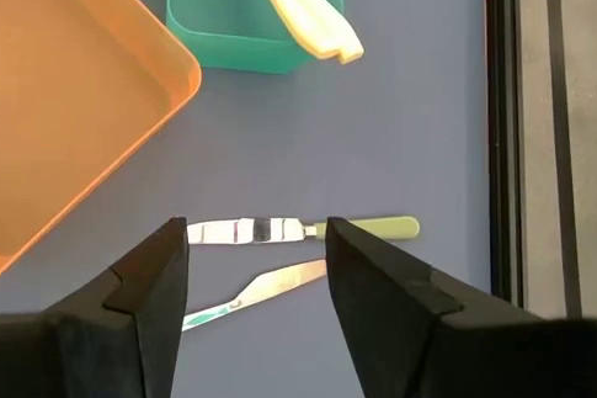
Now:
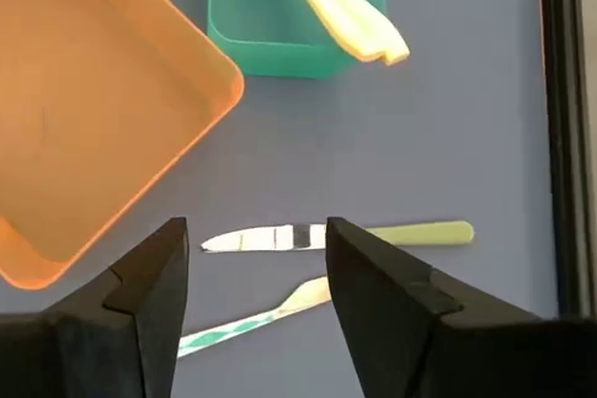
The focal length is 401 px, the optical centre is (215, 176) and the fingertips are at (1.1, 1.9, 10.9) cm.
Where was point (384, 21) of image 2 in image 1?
[341, 20]
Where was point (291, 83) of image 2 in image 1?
[249, 76]
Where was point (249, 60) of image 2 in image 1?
[207, 53]
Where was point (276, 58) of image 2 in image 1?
[234, 51]
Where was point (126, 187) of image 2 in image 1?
[78, 178]
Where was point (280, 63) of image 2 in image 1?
[237, 56]
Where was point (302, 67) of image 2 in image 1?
[260, 61]
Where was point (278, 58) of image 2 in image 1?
[236, 51]
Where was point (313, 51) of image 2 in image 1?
[271, 45]
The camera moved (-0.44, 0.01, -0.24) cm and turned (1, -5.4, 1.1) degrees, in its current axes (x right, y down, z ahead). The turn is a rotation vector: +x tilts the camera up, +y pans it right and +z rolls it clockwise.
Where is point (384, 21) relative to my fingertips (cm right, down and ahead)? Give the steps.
In image 1: (341, 20)
Lens distortion: small
Without the rotation = (341, 20) rotated by (-1, 5.4, -1.1) degrees = (380, 20)
Parallax in x = 380 - 384 = -4 px, too small to triangulate
Depth by eye ≈ 26.2 cm
Right of the camera ≈ 11.2 cm
Down from the camera ≈ -10.2 cm
Offset = (right, down, depth) - fingertips = (11.2, -10.2, 26.2) - (1.1, 1.9, 10.9) = (10.1, -12.1, 15.3) cm
Between the fingers? no
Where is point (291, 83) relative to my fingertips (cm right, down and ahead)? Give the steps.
In image 1: (249, 76)
Lens distortion: small
Without the rotation = (249, 76) rotated by (-1, 5.4, -1.1) degrees = (285, 81)
Parallax in x = 285 - 291 = -6 px, too small to triangulate
Depth by eye ≈ 33.9 cm
Right of the camera = (x - centre x) × depth / focal length = (291 - 215) × 33.9 / 401 = 6.4 cm
Down from the camera = (y - centre y) × depth / focal length = (83 - 176) × 33.9 / 401 = -7.9 cm
Offset = (right, down, depth) - fingertips = (6.4, -7.9, 33.9) - (1.1, 1.9, 10.9) = (5.3, -9.8, 23.0) cm
Between the fingers? no
